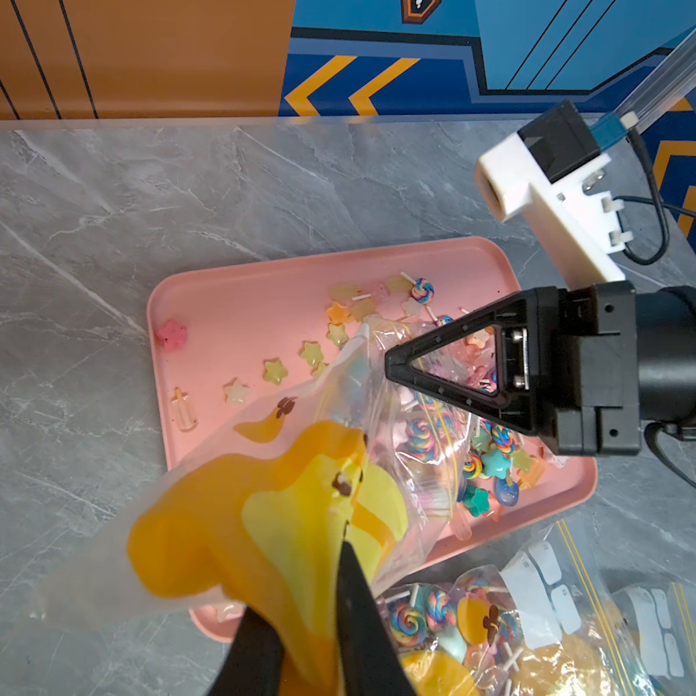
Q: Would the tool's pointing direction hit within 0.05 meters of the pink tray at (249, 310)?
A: Nope.
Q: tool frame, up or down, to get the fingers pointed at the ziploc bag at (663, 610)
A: Down.
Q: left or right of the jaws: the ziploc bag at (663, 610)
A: Right.
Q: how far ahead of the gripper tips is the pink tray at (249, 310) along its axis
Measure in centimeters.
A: 26.7 centimeters.
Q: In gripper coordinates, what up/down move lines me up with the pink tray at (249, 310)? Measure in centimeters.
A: Down: 4.8 centimeters.
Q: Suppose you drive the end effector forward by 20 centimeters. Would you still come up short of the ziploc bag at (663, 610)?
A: Nope.
